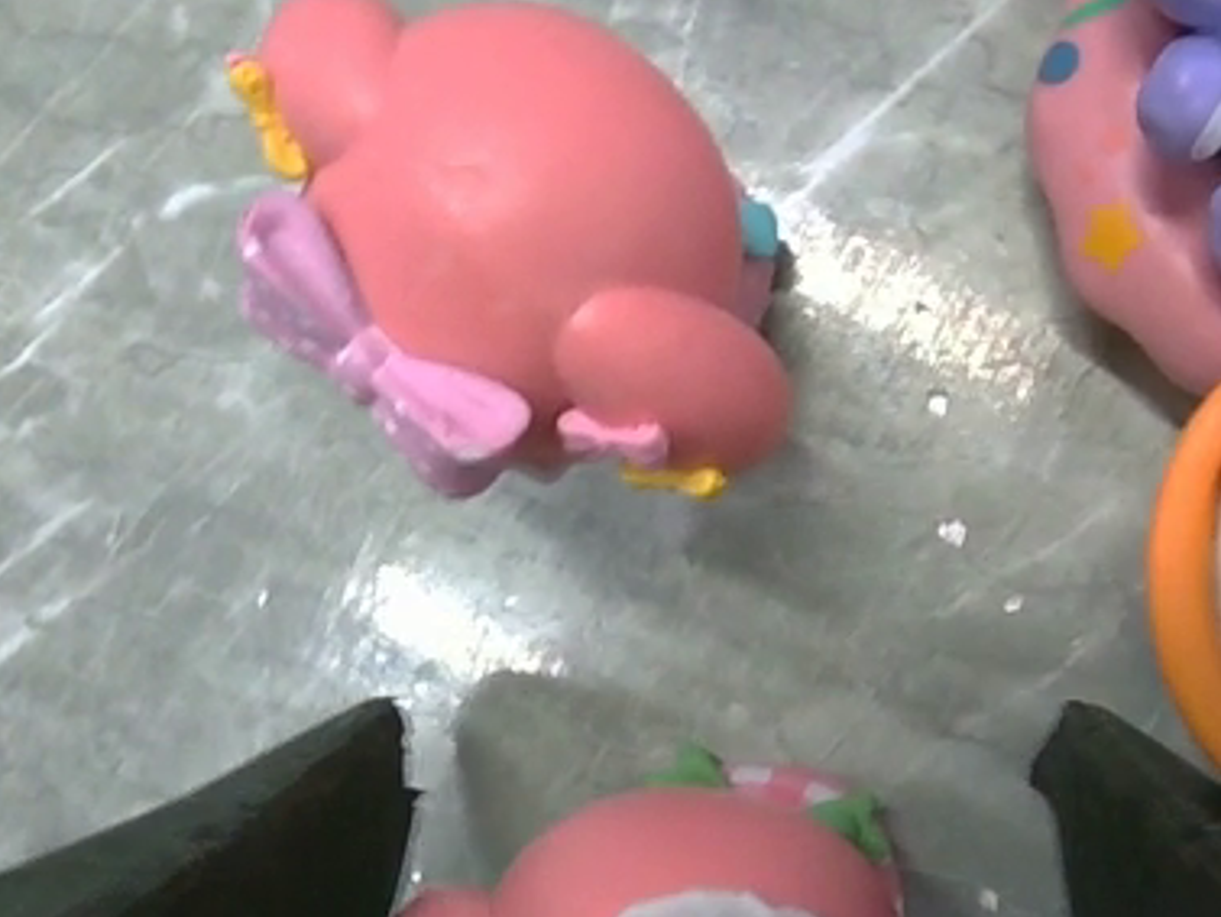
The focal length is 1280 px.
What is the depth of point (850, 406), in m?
0.156
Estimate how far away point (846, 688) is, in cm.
15.6
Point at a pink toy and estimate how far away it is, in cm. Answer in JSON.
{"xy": [523, 254], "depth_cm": 10.6}
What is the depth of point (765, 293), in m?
0.150
